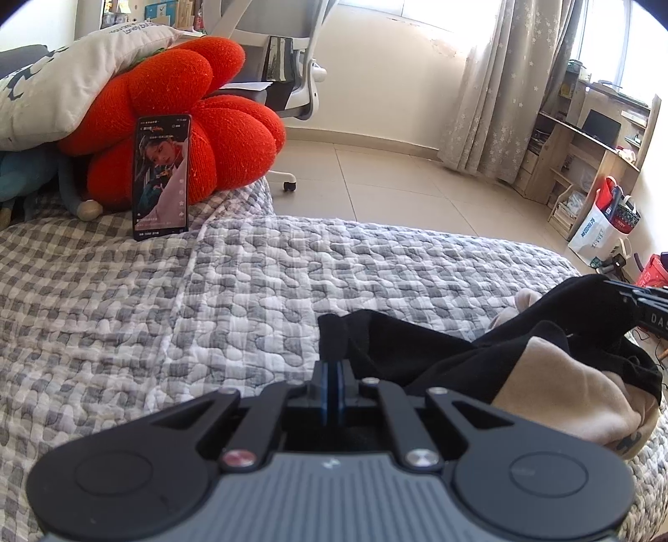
(1) Which lies at the greater depth: the red cushion located at (217, 124) or the grey patterned quilt located at (250, 292)? Use a full sentence.
Solution: Of the red cushion located at (217, 124) and the grey patterned quilt located at (250, 292), the one sitting further away is the red cushion.
(2) Measure the straight-line distance from the red cushion located at (217, 124) to the phone located at (162, 177). (Unit: millimeters) Roughly is fine. Use a full sentence.
Solution: The straight-line distance between the red cushion located at (217, 124) and the phone located at (162, 177) is 123 millimetres.
(3) What's the z-distance of the phone located at (162, 177) from the camera, in millimeters? Roughly is fine. Use a full sentence.
Solution: In camera coordinates, the phone located at (162, 177) has a depth of 333 millimetres.
(4) Depth to the point at (338, 49), please. (Unit: millimeters) Roughly is fine. Use a full sentence.
Solution: In camera coordinates, the point at (338, 49) has a depth of 1638 millimetres.
(5) How far back from the lens is the point at (526, 216), in millimeters? Roughly is fine. Use a full sentence.
Solution: Measured from the camera, the point at (526, 216) is 1748 millimetres away.
(6) Am I right that the point at (558, 144) is closer to the camera than the point at (88, 240), or not?
Solution: no
(7) What depth does the camera see the point at (111, 355) at, in millimeters? Roughly is fine. Use a full sentence.
Solution: In this image, the depth of the point at (111, 355) is roughly 223 millimetres.
